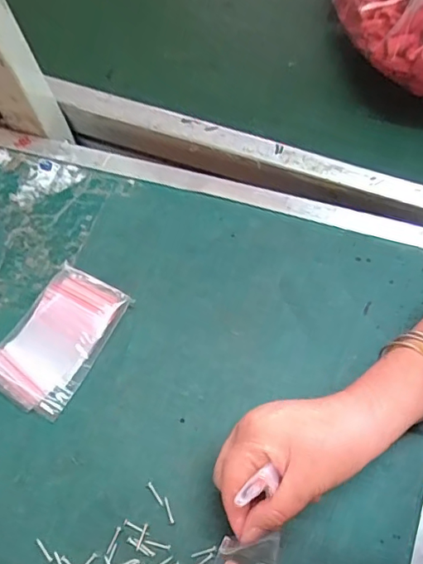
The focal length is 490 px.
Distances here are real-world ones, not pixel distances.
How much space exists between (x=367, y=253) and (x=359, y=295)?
0.039 m

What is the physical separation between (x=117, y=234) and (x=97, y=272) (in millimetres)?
40

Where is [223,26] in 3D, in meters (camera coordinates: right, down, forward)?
(0.018, -0.230, 0.553)

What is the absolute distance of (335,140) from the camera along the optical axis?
50.3 centimetres

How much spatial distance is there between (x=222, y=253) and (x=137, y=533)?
24.3 cm

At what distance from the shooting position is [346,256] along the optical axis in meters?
0.431

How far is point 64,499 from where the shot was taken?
1.186ft

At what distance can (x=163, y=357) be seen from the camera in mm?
408

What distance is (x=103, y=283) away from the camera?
43.3 centimetres

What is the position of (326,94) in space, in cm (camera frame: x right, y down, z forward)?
(11.3, -16.5, 51.5)

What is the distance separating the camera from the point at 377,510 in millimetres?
327

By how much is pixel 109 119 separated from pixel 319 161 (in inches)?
7.74

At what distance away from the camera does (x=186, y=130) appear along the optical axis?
0.499 meters

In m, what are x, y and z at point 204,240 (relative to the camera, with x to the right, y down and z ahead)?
(-0.004, -0.028, 0.460)

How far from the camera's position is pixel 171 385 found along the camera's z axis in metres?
0.396

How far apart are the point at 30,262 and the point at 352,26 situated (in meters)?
0.350

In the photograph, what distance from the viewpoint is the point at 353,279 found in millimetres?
420
